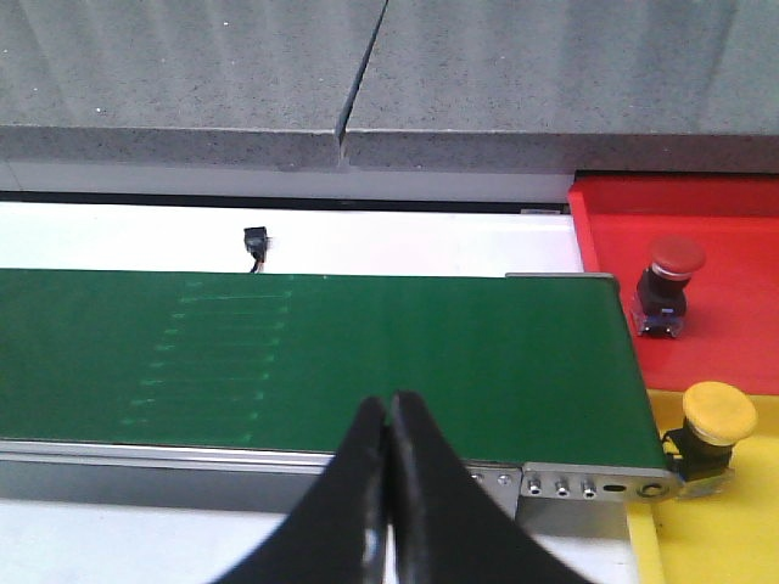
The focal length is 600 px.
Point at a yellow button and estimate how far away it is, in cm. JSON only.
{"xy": [721, 414], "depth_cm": 33.0}
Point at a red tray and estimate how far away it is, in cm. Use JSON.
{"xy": [728, 340], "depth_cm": 46.4}
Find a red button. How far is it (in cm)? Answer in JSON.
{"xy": [677, 254], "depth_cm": 42.7}
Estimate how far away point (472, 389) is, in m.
0.360
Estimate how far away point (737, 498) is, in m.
0.373
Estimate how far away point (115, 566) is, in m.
0.365
